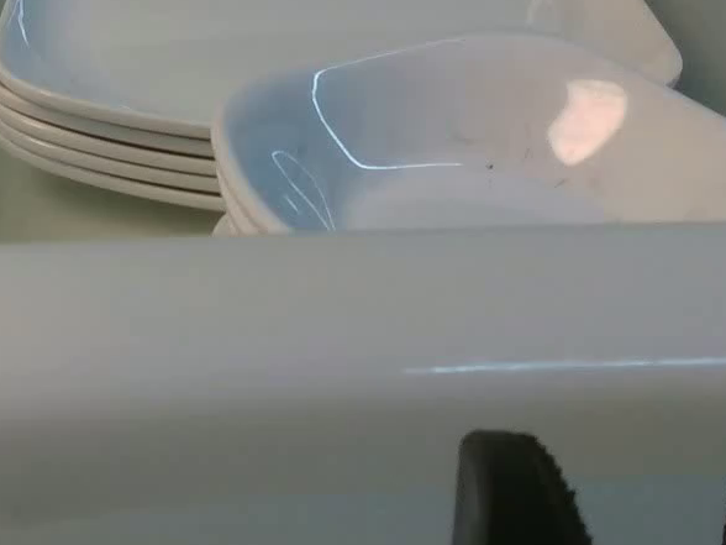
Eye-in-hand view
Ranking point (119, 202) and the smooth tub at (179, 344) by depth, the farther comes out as point (119, 202).
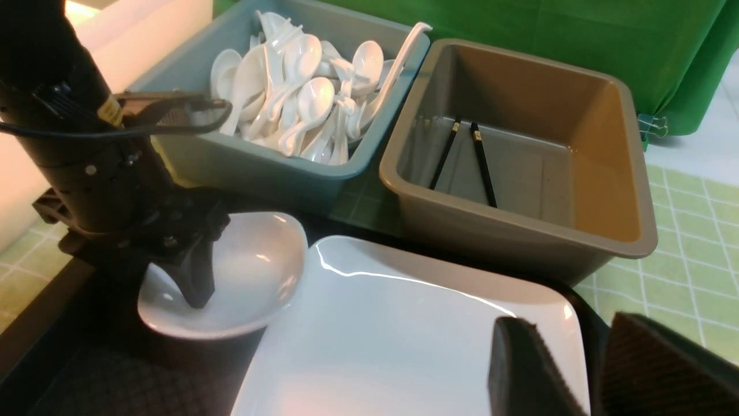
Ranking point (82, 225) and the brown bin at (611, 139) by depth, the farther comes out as the brown bin at (611, 139).
